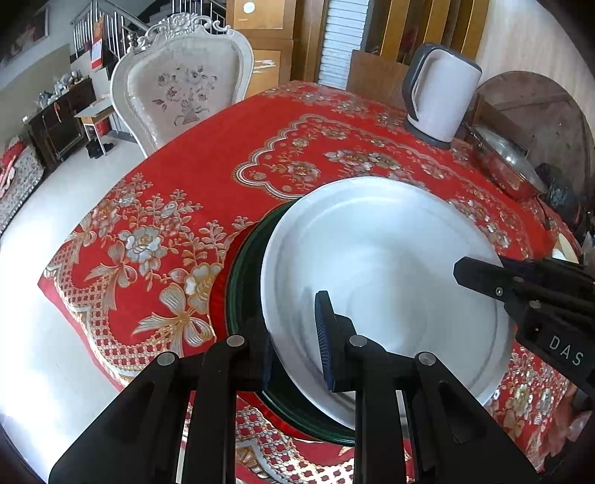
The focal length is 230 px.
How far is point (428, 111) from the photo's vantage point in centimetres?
38.7

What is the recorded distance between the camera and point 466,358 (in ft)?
0.31

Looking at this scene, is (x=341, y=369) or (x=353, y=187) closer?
(x=341, y=369)

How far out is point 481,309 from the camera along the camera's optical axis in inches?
4.10

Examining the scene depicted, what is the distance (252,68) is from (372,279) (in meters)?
0.80

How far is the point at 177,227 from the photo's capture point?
23.0 cm

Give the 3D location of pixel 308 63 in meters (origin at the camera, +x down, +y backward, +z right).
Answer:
(-0.861, -0.846, 0.067)

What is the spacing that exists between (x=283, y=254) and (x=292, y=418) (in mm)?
80

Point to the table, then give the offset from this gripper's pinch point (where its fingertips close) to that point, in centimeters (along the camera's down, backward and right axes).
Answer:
(223,148), offset (-18.3, -19.6, -11.2)

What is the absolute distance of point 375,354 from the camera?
6.9 cm

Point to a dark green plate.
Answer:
(241,286)

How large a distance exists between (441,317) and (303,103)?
51.5 centimetres

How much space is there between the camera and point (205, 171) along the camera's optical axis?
0.949ft

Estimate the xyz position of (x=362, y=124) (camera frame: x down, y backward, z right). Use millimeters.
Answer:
(-256, -429, 144)

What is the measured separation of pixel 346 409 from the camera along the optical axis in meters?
0.07

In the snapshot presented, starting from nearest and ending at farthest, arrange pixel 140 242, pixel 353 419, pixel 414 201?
1. pixel 353 419
2. pixel 414 201
3. pixel 140 242

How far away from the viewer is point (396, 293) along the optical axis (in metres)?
0.15

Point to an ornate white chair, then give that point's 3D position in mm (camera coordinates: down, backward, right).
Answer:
(179,89), at (-483, -531, -362)

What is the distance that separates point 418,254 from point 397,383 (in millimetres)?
112

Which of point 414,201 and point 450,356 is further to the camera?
point 414,201

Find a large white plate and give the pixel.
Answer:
(390, 267)
